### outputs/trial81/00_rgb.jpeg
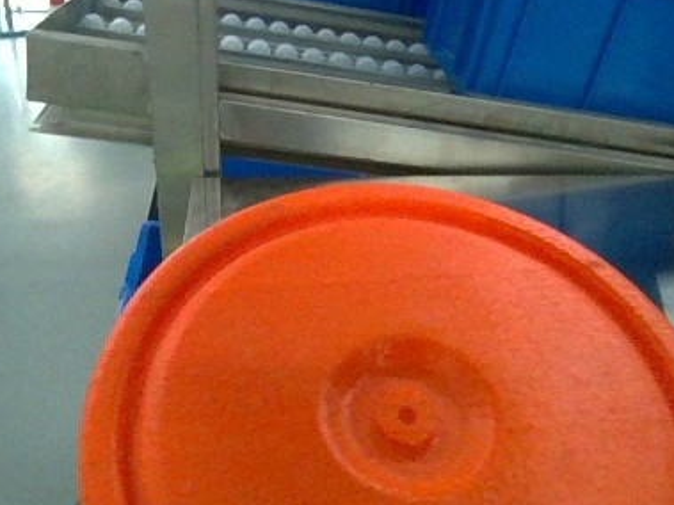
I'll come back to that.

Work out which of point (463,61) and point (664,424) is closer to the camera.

point (664,424)

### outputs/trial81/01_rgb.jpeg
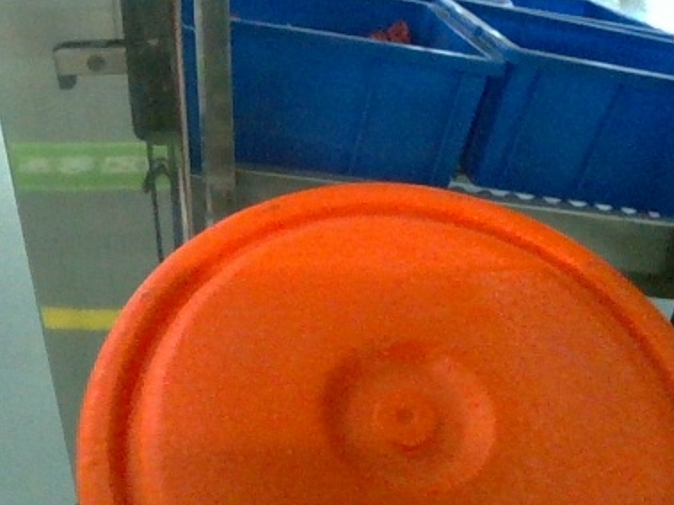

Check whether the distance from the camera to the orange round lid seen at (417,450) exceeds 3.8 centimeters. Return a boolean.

true

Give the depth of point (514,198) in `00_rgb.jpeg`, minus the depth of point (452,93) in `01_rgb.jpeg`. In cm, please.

-12.2 centimeters

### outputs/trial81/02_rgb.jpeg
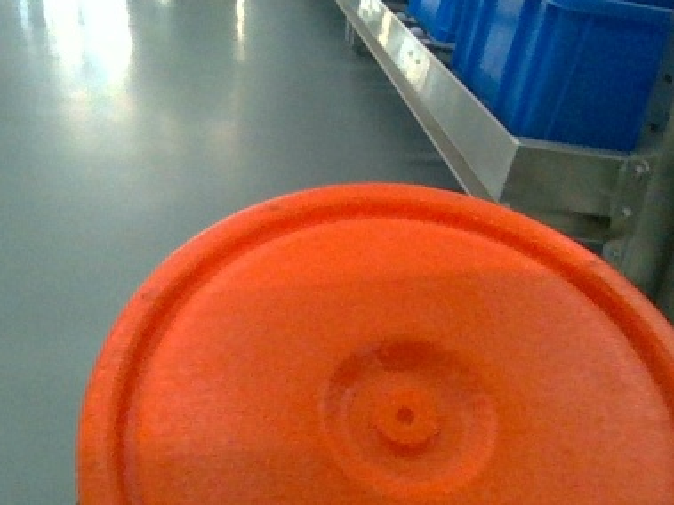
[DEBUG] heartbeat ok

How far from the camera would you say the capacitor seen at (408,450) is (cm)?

around 6.8 centimeters

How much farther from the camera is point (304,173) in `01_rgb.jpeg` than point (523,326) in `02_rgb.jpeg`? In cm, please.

74.1 centimeters

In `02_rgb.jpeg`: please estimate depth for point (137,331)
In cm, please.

around 6.5 centimeters

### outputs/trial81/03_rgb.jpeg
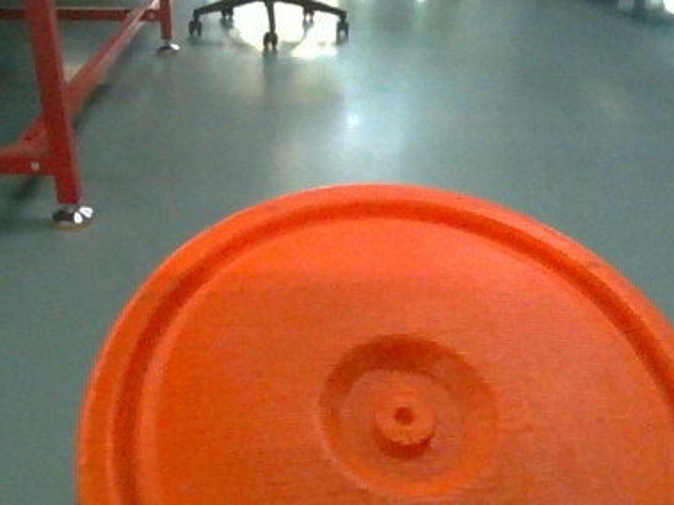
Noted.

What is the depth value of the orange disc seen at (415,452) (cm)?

around 6.4 centimeters

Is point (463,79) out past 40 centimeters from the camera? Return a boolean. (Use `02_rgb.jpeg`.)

true

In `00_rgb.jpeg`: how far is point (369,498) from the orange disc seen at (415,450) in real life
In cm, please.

around 0.6 centimeters

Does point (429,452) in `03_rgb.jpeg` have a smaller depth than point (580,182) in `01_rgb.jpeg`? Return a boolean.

true

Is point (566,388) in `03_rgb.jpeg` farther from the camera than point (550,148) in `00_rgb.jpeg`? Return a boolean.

false

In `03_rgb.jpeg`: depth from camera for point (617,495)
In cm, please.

around 6.4 centimeters

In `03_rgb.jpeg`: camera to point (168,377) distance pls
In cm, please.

around 6.3 centimeters

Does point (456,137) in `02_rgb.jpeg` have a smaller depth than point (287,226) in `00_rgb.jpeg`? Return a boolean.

false

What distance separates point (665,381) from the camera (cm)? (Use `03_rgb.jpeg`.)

around 6.6 centimeters

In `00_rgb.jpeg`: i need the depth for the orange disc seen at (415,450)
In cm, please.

around 6.8 centimeters

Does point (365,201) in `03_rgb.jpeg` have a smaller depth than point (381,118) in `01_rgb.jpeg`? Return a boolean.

true

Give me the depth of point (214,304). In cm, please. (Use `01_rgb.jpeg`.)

around 6.5 centimeters

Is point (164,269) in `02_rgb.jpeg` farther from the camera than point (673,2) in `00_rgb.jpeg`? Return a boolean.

false

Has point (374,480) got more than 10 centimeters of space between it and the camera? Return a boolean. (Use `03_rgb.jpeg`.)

false

